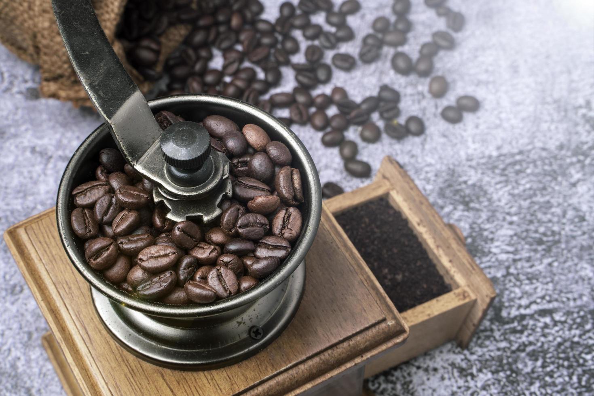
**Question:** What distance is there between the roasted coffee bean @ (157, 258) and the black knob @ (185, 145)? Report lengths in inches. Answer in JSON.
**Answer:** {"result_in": 1.4}

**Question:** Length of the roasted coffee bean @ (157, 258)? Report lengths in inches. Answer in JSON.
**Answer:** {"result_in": 0.5}

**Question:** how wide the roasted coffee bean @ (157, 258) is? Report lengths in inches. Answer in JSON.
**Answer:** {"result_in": 0.3}

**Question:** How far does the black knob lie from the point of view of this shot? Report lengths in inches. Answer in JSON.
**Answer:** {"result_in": 10.0}

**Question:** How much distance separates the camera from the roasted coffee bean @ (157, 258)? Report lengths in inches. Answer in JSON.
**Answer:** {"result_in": 10.5}

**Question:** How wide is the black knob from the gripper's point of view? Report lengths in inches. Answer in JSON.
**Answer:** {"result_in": 0.5}

